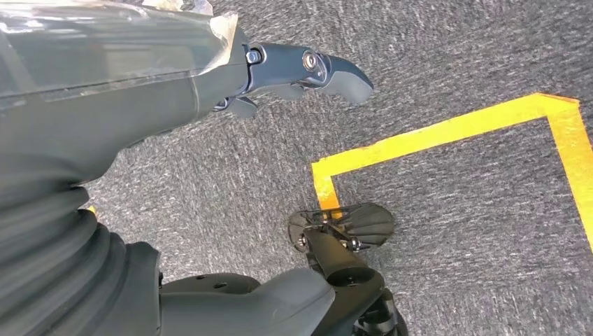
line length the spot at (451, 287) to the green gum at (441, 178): can't see any green gum
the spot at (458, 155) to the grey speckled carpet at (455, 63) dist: 13.9 cm
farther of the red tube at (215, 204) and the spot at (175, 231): can't see any red tube
